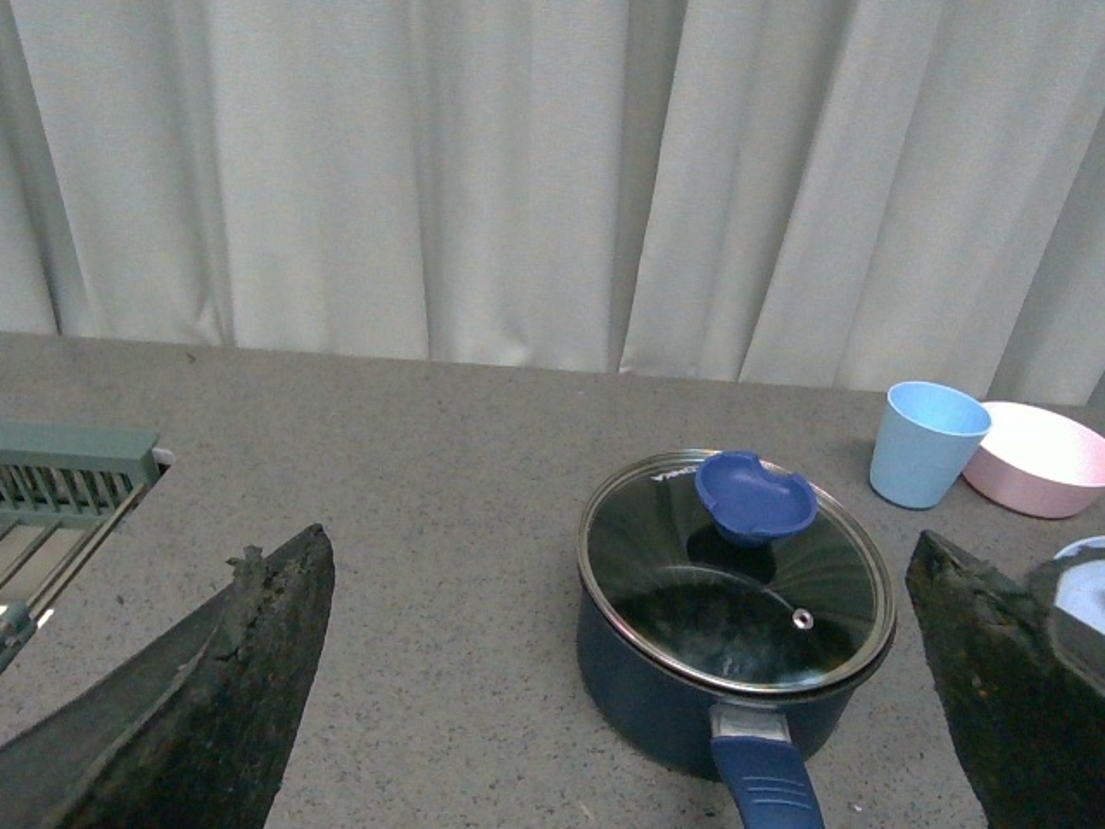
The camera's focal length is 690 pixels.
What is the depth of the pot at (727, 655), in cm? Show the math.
Physical span ≈ 13.5 cm
Edge pixels: (581, 582), (857, 685)
Span in pixels = √((857 − 581)² + (685 − 582)²) = 295 px
Distance = focal length × physical span ÷ span in pixels = 690 × 13.5 ÷ 295 = 31.6 cm
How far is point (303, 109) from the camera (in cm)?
57.9
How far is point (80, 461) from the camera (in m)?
0.556
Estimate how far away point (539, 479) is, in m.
0.560
